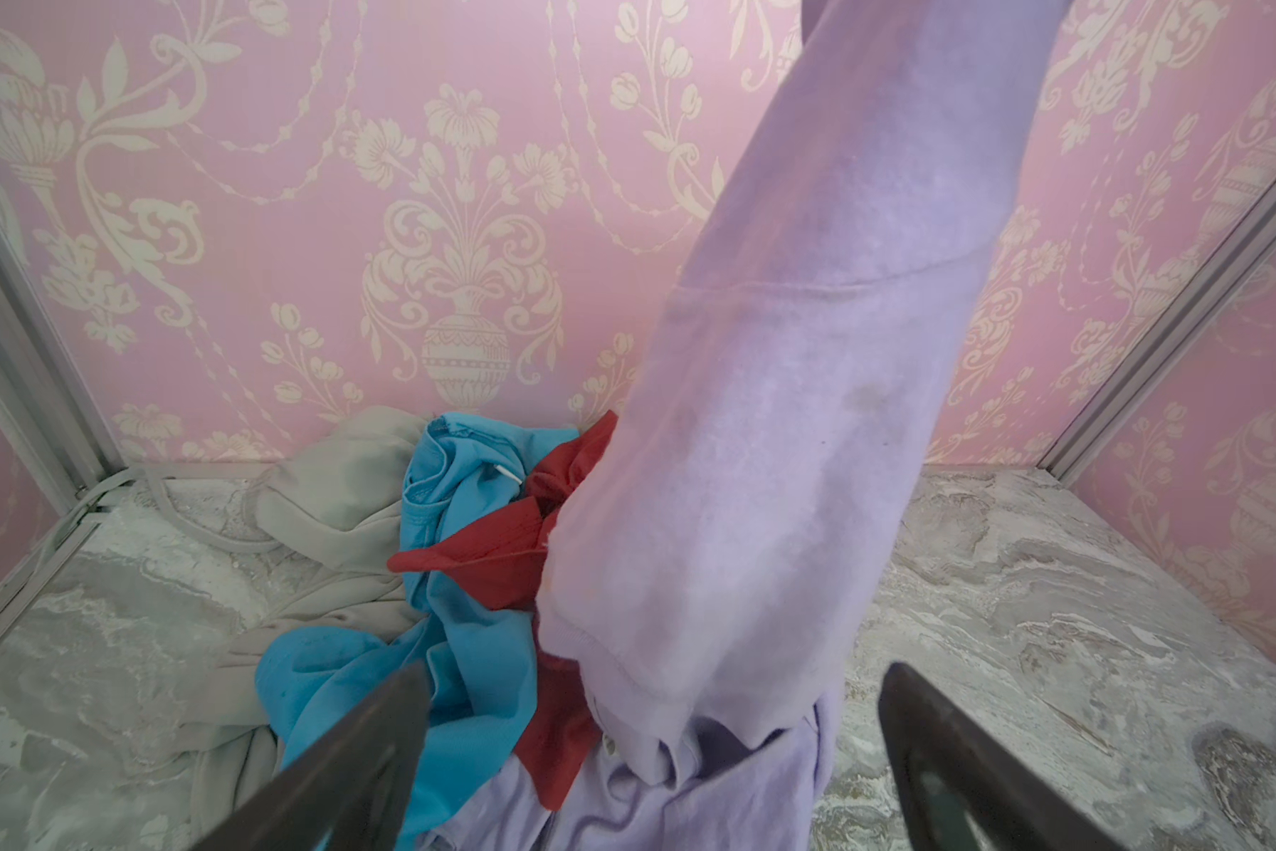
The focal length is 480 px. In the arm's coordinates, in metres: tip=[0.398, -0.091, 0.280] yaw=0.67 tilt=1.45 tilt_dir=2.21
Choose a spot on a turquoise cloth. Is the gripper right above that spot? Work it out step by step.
Turquoise cloth: at (323, 668)
Going straight down, the gripper lands: below the image
Offset right in the image ≈ -0.134 m
Offset up in the image ≈ 0.091 m
Image right, in the arm's axes = (cos(yaw), sin(yaw)) = (cos(0.67), sin(0.67)) = (0.784, 0.621)
Image up, in the arm's axes = (-sin(yaw), cos(yaw)) = (-0.621, 0.784)
Move = offset right × image right + offset up × image up = -0.134 × (0.784, 0.621) + 0.091 × (-0.621, 0.784) = (-0.162, -0.012) m
Goal = tip + move = (0.398, -0.091) + (-0.162, -0.012) = (0.236, -0.103) m
Distance to move = √((-0.162)² + (-0.012)²) = 0.162 m
Lined up (within 0.02 m)? 0.162 ≥ 0.02, so no
